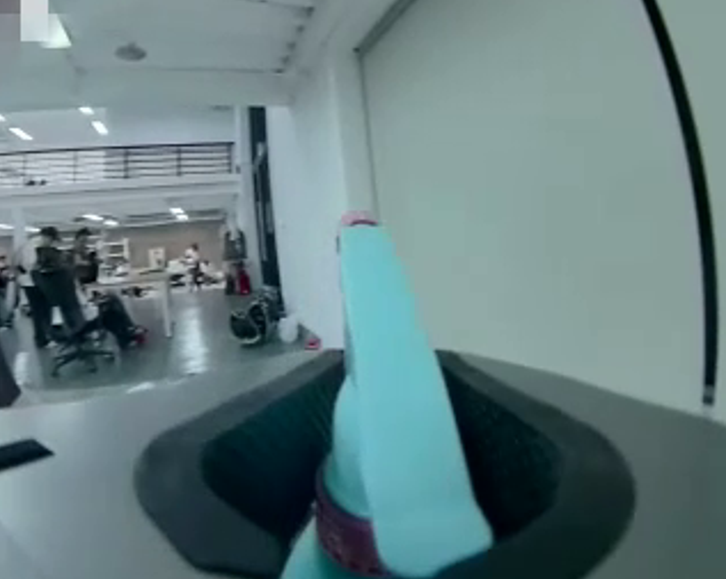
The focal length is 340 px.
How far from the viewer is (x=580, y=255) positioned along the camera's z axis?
1.037 metres

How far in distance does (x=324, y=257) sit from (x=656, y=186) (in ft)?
7.553

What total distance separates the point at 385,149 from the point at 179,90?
2044 mm

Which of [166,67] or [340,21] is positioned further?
[166,67]

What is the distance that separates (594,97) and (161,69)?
320.3 centimetres

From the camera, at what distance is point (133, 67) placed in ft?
7.355

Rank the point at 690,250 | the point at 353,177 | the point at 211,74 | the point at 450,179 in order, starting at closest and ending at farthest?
the point at 690,250
the point at 450,179
the point at 353,177
the point at 211,74

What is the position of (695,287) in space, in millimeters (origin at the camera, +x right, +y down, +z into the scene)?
(895, 56, 730)

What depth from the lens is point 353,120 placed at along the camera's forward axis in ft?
6.861

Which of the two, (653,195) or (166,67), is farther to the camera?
(166,67)

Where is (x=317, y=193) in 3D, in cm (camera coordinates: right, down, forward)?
(-36.8, -74.0, 263.1)

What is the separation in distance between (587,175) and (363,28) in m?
1.693

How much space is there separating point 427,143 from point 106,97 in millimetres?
2777

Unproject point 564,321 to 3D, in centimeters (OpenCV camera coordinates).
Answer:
(71.9, 14.6, 116.6)

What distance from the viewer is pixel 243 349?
373.5cm

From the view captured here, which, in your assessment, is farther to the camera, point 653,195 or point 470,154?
point 470,154

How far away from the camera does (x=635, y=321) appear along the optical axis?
3.020 ft

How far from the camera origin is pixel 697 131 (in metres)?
0.595

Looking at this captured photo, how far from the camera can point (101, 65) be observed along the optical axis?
2065 mm

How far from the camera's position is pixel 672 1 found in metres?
0.490

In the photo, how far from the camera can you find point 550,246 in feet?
3.721

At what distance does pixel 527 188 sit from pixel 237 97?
2.751 metres

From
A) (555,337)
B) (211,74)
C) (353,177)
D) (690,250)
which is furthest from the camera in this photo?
(211,74)
